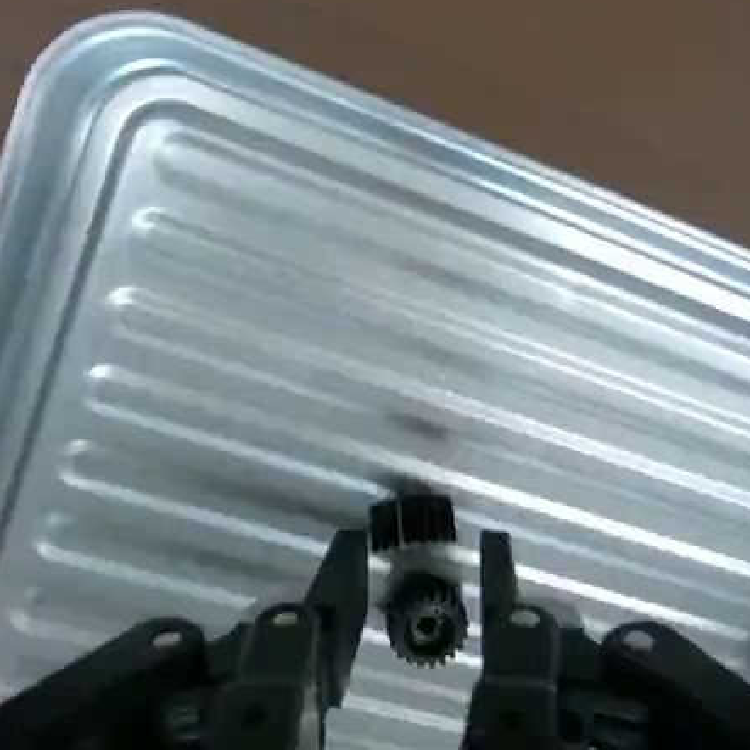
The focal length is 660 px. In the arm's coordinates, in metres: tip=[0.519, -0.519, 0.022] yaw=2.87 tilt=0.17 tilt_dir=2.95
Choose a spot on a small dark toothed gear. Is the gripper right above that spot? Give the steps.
Small dark toothed gear: pixel (421, 625)
Where the gripper would land: (421, 542)
Error right in the image ≈ -0.001 m
Error up in the image ≈ -0.023 m
Image right, in the arm's axes = (cos(yaw), sin(yaw)) = (cos(2.87), sin(2.87)) = (-0.963, 0.268)
Image up, in the arm's axes = (-sin(yaw), cos(yaw)) = (-0.268, -0.963)
Move = error right · image right + error up · image up = -0.001 · (-0.963, 0.268) + (-0.023) · (-0.268, -0.963) = (0.007, 0.022) m
Goal = tip + move = (0.519, -0.519) + (0.007, 0.022) = (0.526, -0.497) m
Length of the move = √(0.007² + 0.022²) = 0.023 m
Lined up (within 0.02 m)? 0.023 ≥ 0.02, so no
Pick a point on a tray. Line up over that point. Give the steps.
Tray: pixel (475, 241)
Where the gripper would land: (421, 542)
Error right in the image ≈ 0.015 m
Error up in the image ≈ 0.076 m
Image right, in the arm's axes = (cos(yaw), sin(yaw)) = (cos(2.87), sin(2.87)) = (-0.963, 0.268)
Image up, in the arm's axes = (-sin(yaw), cos(yaw)) = (-0.268, -0.963)
Move = error right · image right + error up · image up = 0.015 · (-0.963, 0.268) + 0.076 · (-0.268, -0.963) = (-0.035, -0.069) m
Goal = tip + move = (0.519, -0.519) + (-0.035, -0.069) = (0.484, -0.588) m
Length of the move = √((-0.035)² + (-0.069)²) = 0.077 m
Lined up before the move (within 0.02 m)? 0.077 ≥ 0.02, so no
